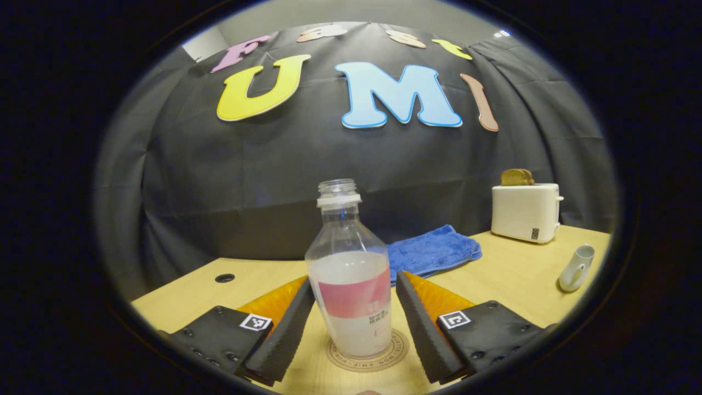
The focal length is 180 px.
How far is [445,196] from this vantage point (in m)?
0.438

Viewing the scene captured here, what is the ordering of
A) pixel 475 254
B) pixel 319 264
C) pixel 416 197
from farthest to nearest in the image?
pixel 416 197 → pixel 475 254 → pixel 319 264

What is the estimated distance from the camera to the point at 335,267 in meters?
0.097

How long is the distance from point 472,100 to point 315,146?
0.593m

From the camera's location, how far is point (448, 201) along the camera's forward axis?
1.446 feet

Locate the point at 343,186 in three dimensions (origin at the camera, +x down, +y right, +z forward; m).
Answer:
(-0.011, -0.005, 0.112)

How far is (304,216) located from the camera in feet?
1.436

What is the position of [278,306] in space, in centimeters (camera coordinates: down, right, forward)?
(7.8, -4.7, 8.8)

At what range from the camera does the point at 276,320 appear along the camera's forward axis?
0.241ft

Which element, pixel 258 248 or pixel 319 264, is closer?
pixel 319 264

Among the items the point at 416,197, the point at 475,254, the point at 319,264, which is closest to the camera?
the point at 319,264

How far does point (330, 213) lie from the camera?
11.1 cm

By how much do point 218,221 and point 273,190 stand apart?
23.5 cm

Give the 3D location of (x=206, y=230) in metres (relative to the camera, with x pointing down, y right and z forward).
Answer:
(0.109, -0.477, 0.423)

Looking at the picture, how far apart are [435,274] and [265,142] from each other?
21.41 inches

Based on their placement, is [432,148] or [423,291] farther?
[432,148]

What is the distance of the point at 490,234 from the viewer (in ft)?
1.385

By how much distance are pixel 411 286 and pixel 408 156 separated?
387mm

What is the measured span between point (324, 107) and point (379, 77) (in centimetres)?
20.0

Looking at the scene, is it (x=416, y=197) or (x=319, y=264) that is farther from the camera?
(x=416, y=197)

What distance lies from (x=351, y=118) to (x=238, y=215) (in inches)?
17.15

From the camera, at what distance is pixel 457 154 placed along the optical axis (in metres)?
0.431

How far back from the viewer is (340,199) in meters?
0.108
